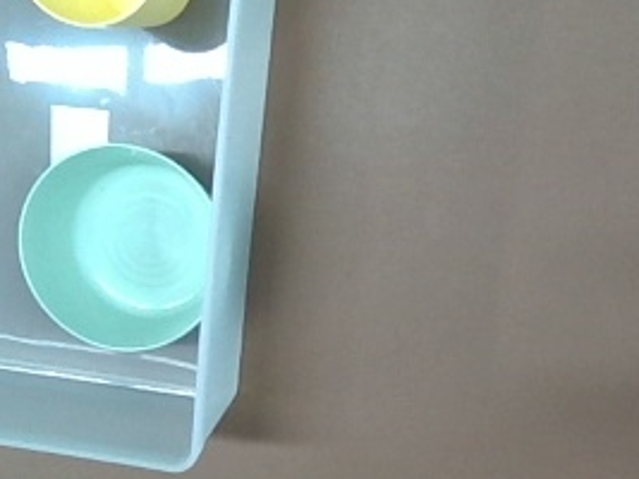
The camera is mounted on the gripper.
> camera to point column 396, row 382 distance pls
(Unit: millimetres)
Approximately 587 millimetres.
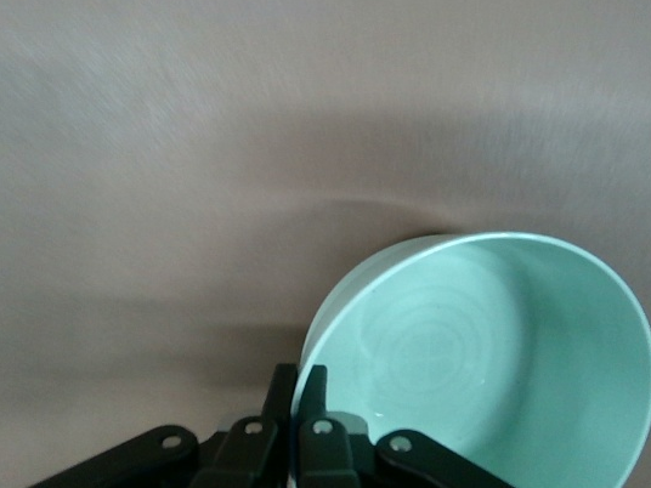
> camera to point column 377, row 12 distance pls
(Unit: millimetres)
Approximately 160 millimetres.
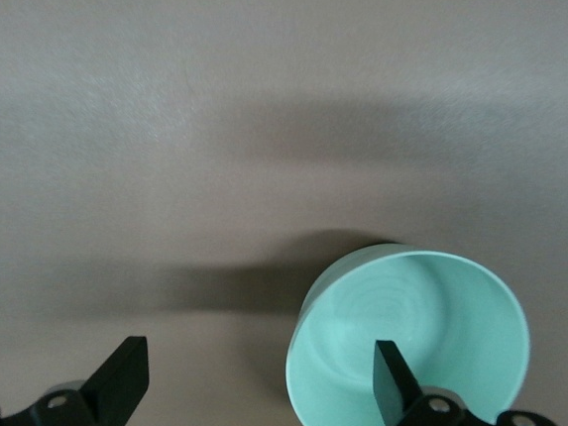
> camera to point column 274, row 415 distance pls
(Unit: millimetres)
Approximately 241 millimetres.
